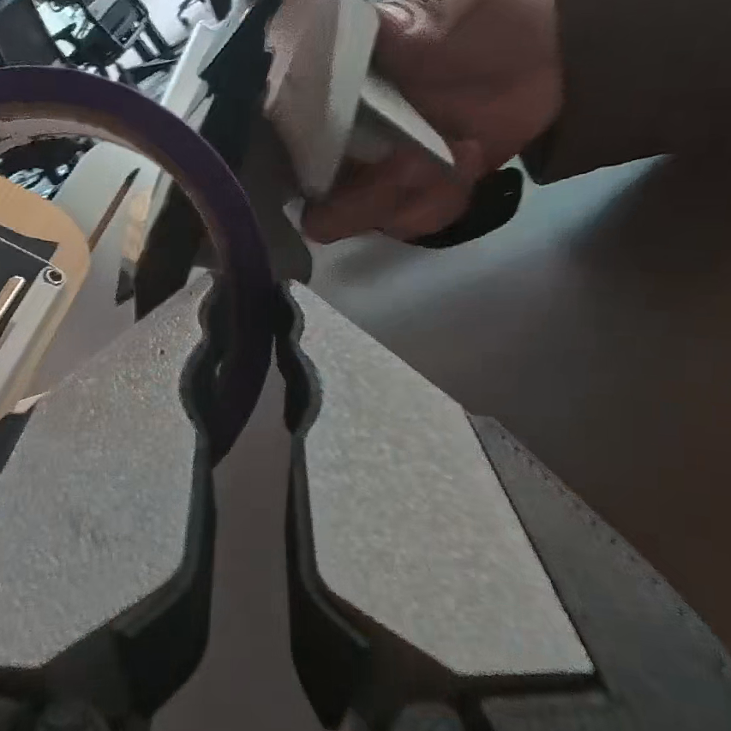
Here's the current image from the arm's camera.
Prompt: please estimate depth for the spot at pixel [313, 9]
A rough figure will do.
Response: ~7 inches.

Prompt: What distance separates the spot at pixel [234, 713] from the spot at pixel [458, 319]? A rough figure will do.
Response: ~7 inches.

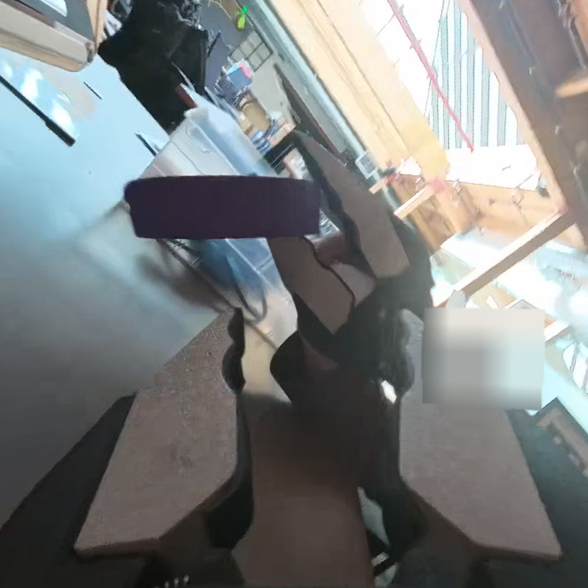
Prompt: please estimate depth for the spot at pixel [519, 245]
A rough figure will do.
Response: ~177 inches.

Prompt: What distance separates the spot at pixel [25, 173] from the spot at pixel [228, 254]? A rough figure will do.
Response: ~7 inches.

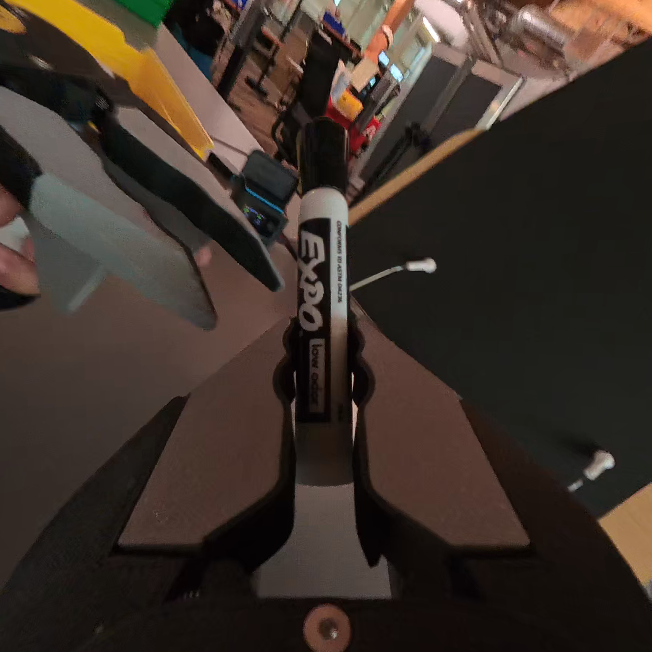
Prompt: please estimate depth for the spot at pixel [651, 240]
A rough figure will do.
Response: ~12 inches.

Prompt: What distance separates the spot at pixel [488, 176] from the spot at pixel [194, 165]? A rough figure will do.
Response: ~11 inches.

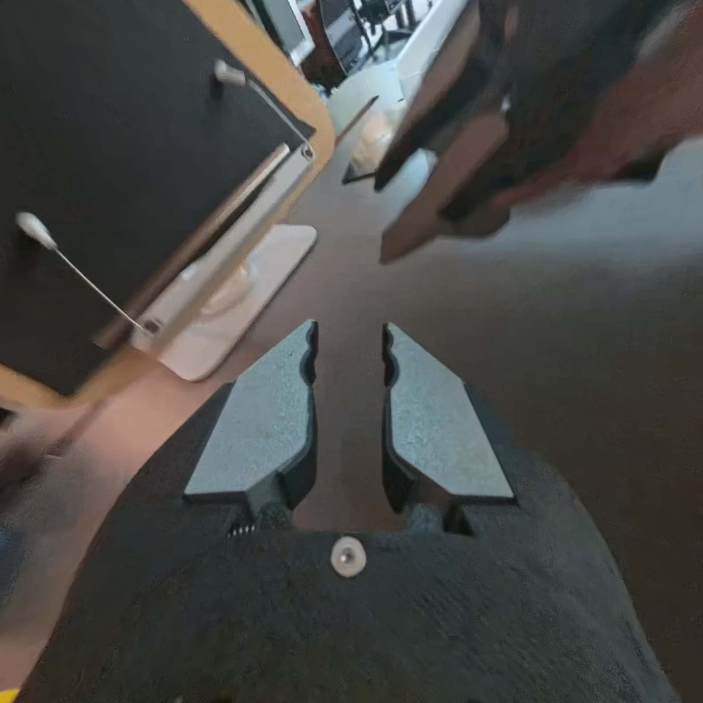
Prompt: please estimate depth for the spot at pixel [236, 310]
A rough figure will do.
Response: ~13 inches.

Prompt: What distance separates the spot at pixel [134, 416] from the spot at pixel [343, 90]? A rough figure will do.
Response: ~29 inches.

